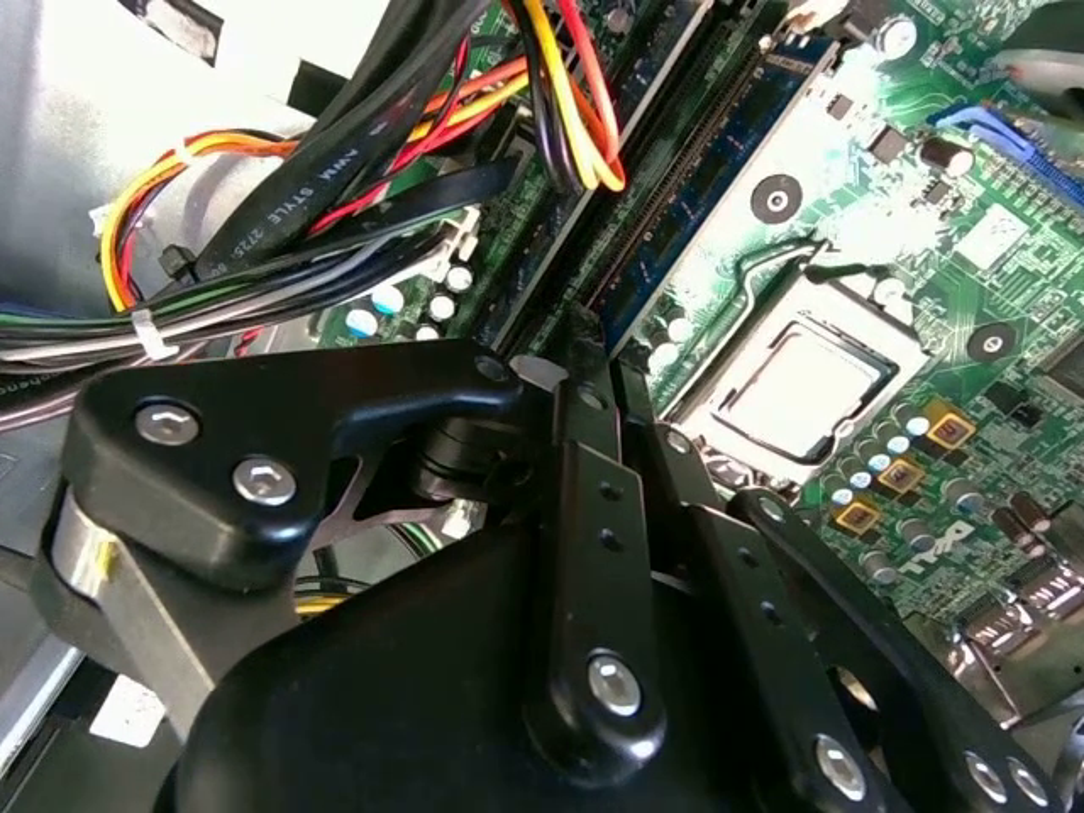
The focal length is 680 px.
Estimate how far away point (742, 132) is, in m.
0.133
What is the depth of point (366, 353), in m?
0.100
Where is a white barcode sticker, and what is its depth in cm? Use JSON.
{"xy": [129, 715], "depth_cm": 12.4}
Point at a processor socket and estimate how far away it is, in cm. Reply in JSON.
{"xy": [822, 359], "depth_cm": 17.4}
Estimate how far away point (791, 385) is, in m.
0.178
